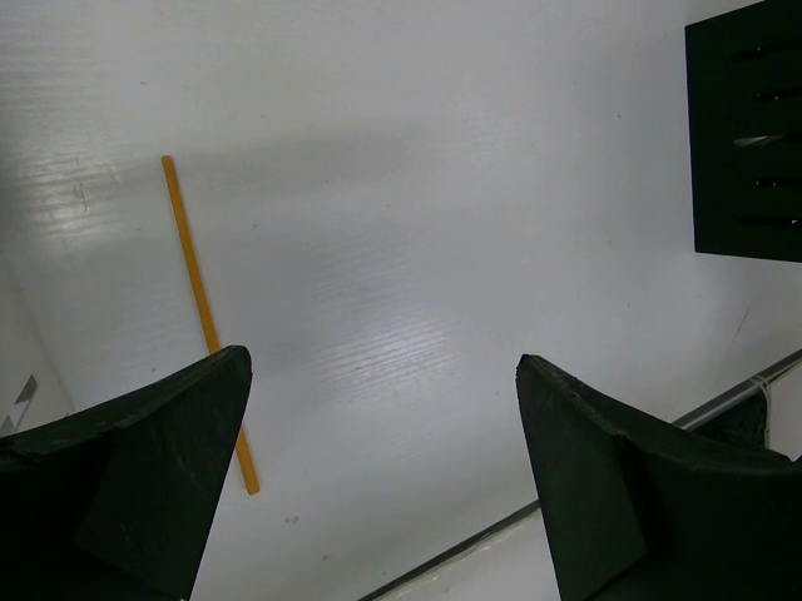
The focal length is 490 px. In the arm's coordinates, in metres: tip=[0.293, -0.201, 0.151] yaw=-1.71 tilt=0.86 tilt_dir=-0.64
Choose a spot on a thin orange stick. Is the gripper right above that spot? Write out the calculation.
Thin orange stick: at (177, 199)
Spot straight below the gripper: (267, 299)
Offset right in the picture ≈ -0.043 m
Offset up in the picture ≈ 0.053 m
Picture right, in the arm's axes = (cos(yaw), sin(yaw)) = (cos(-1.71), sin(-1.71)) = (-0.139, -0.990)
Picture up, in the arm's axes = (-sin(yaw), cos(yaw)) = (0.990, -0.139)
Move = offset right × picture right + offset up × picture up = -0.043 × (-0.139, -0.990) + 0.053 × (0.990, -0.139) = (0.058, 0.035) m
New position = tip + move = (0.293, -0.201) + (0.058, 0.035) = (0.351, -0.166) m
Distance to move = √(0.058² + 0.035²) = 0.068 m
Lined up (within 0.02 m)? 0.068 ≥ 0.02, so no
